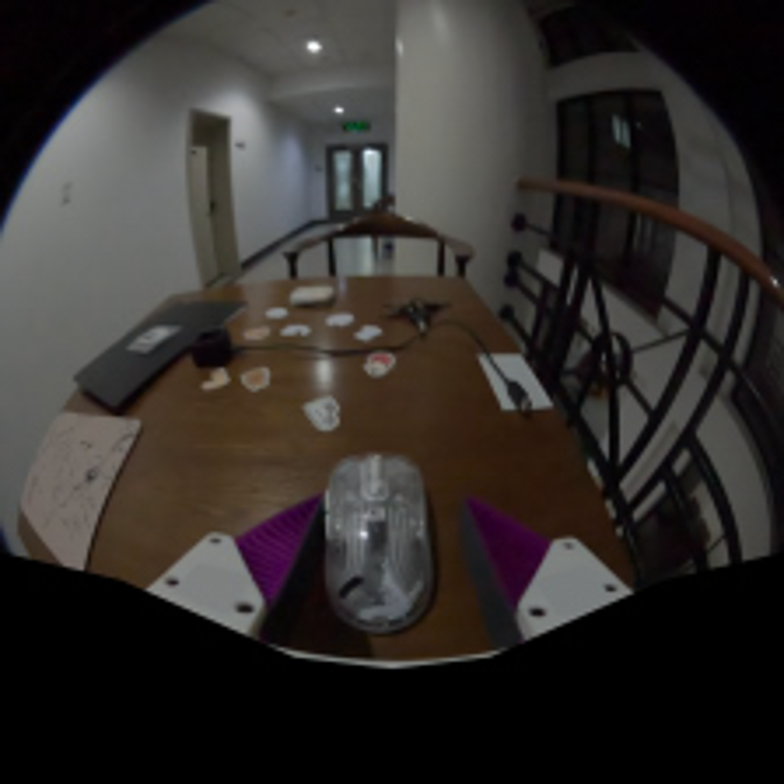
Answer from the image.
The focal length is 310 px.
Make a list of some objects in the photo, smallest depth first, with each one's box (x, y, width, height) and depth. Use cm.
1. sticker: [304, 396, 36, 34], 27.8 cm
2. sticker: [203, 368, 28, 24], 31.9 cm
3. sticker: [242, 368, 28, 24], 32.0 cm
4. black power adapter: [192, 329, 42, 39], 33.3 cm
5. white paper: [480, 354, 73, 56], 34.1 cm
6. sticker: [364, 354, 32, 24], 34.3 cm
7. sticker: [354, 326, 28, 17], 40.3 cm
8. wooden chair: [284, 210, 188, 70], 113.2 cm

